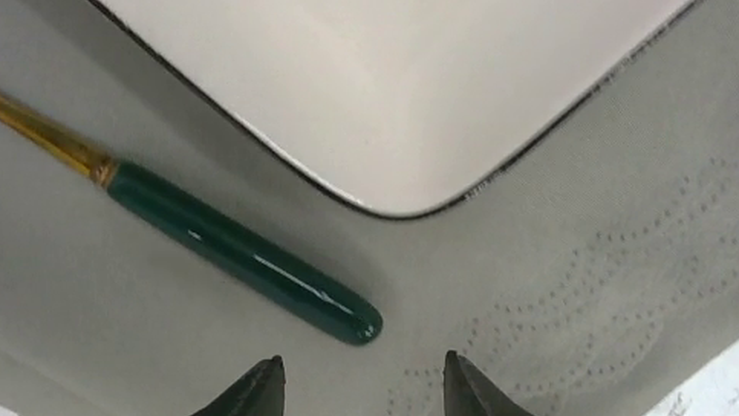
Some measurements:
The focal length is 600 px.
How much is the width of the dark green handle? 0.5 inches
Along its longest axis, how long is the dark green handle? 3.2 inches
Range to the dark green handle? 6.3 inches
